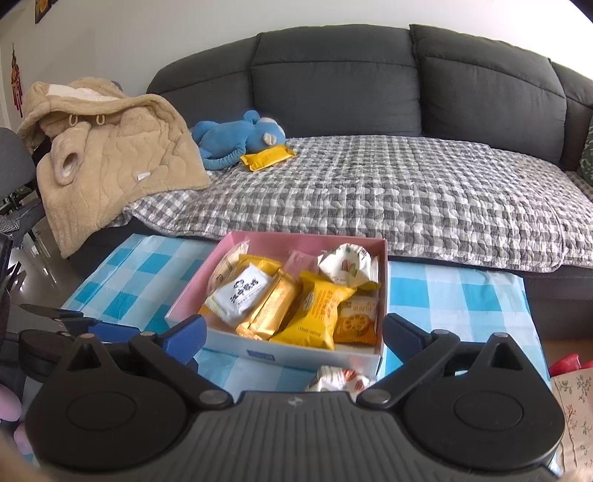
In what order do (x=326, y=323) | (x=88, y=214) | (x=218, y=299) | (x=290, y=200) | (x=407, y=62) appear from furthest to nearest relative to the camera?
(x=407, y=62), (x=88, y=214), (x=290, y=200), (x=218, y=299), (x=326, y=323)

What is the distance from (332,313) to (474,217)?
11.49 inches

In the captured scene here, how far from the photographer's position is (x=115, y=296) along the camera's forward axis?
0.415m

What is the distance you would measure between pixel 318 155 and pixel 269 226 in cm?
32.1

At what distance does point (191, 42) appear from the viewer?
3.120 ft

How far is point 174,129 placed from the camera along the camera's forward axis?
0.798 metres

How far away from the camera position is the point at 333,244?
1.341 feet

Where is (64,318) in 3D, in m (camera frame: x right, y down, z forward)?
(-0.198, 0.058, 0.172)

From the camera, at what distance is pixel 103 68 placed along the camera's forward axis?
3.498ft

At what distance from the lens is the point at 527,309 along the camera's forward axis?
0.284 meters

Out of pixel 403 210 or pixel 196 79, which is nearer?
pixel 403 210

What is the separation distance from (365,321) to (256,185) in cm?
36.4

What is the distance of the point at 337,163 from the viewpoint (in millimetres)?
622

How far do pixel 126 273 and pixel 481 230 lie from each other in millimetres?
635

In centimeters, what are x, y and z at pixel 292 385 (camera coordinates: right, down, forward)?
(-0.1, 14.0, 26.8)

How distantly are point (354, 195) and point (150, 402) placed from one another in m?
0.446

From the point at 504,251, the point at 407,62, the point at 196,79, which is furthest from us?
the point at 196,79

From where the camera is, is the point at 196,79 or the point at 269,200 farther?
the point at 196,79

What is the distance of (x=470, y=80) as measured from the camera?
60.8 centimetres

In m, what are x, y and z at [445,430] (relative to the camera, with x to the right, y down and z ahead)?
(0.031, 0.036, 0.041)

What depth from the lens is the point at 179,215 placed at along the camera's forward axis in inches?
22.83

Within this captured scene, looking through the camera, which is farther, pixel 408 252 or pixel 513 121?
pixel 513 121

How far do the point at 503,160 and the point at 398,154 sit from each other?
0.348 meters
